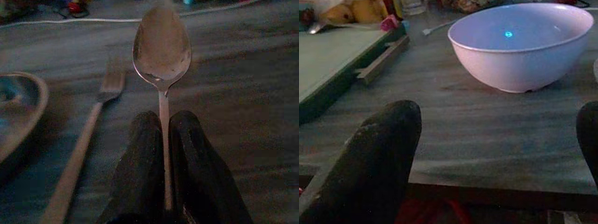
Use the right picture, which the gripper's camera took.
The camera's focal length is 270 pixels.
> Tell me how wide the lilac bowl at (521, 44) is. Give it in centimeters.
11.2 cm.
> What's the camera depth reading for the lilac bowl at (521, 44), in centimeters?
31.0 cm.
